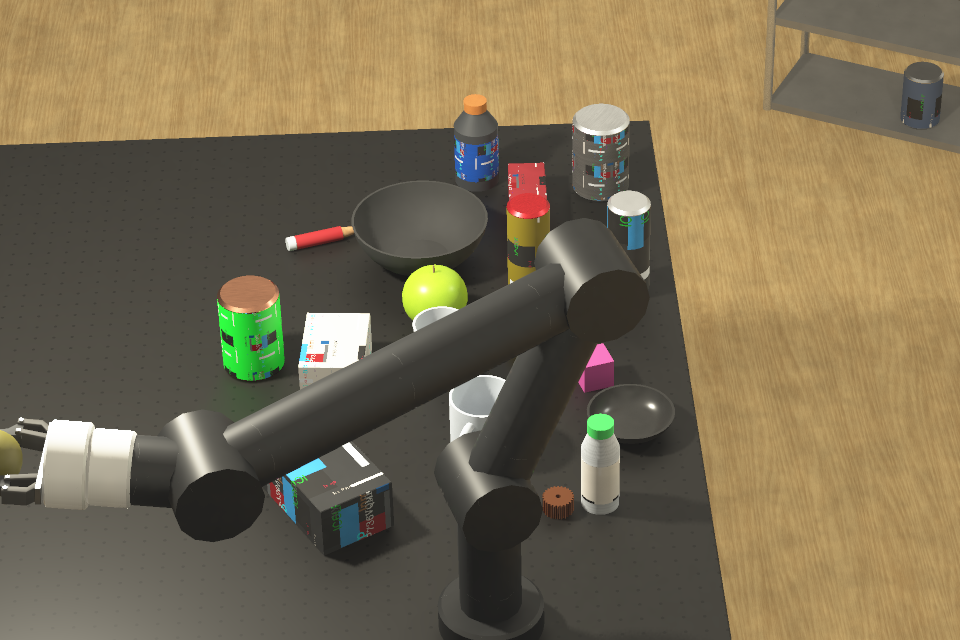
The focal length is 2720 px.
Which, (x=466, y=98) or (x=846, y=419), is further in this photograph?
(x=846, y=419)

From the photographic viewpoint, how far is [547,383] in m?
2.709

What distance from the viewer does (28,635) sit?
2925mm

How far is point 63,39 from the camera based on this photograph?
550.6 cm

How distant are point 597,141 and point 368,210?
0.308 meters

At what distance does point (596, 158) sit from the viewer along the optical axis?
351.6 centimetres

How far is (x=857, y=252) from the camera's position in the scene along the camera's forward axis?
15.929 ft

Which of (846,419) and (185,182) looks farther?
(846,419)

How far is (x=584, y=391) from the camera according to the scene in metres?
3.239

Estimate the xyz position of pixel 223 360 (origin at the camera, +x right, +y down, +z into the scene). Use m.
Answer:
(-0.310, 0.049, 3.280)

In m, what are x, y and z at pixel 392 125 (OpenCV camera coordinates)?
(-0.168, -0.374, 5.222)

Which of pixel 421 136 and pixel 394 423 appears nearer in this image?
pixel 394 423

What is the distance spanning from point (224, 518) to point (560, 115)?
2.772 m

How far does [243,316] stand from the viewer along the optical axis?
320.8cm

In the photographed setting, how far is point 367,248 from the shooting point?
3.392 m

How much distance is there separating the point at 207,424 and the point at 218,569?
464 mm

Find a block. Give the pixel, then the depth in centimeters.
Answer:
[598, 370], 322.7 centimeters

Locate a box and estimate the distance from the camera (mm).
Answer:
(332, 344), 3238 mm

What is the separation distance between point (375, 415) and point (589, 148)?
0.993 meters
